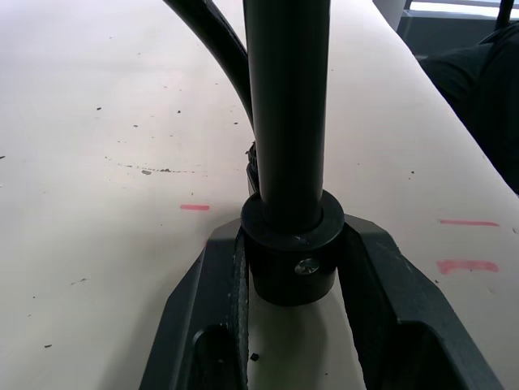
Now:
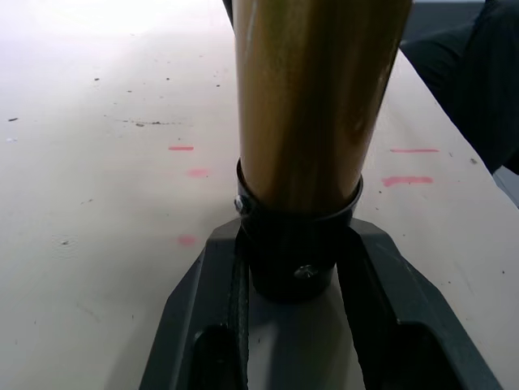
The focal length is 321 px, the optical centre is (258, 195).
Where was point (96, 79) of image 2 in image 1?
[98, 108]
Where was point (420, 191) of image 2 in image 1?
[484, 283]
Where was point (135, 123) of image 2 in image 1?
[141, 170]
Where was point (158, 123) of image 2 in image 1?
[167, 170]
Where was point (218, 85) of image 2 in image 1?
[236, 123]
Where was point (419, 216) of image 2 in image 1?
[489, 322]
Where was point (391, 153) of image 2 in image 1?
[442, 224]
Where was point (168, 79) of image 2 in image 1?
[179, 111]
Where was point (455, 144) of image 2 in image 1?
[516, 215]
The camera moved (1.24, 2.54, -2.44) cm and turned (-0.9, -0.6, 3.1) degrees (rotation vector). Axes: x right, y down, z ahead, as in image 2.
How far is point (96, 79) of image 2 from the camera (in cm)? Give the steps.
Match in image 1: (98, 108)
Lens distortion: small
Without the rotation = (98, 108) rotated by (0.9, 0.6, -3.1) degrees = (97, 112)
Parallax in y = 112 - 79 = 33 px
Pixels from centre = 112 - 195 = -83 px
Depth = (focal length * move down - pixels from centre * move ahead) / parallax = (321 * 2.54 - (-83) * (-2.44)) / 33 = (815.34 - 202.52) / 33 = 612.82 / 33 = 18.6 cm
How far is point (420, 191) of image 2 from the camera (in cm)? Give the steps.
Match in image 1: (484, 283)
Lens distortion: small
Without the rotation = (484, 283) rotated by (0.9, 0.6, -3.1) degrees = (492, 266)
Parallax in y = 266 - 191 = 75 px
Pixels from centre = 266 - 195 = 71 px
Depth = (focal length * move down - pixels from centre * move ahead) / parallax = (321 * 2.54 - 71 * (-2.44)) / 75 = (815.34 - (-173.24)) / 75 = 988.58 / 75 = 13.2 cm
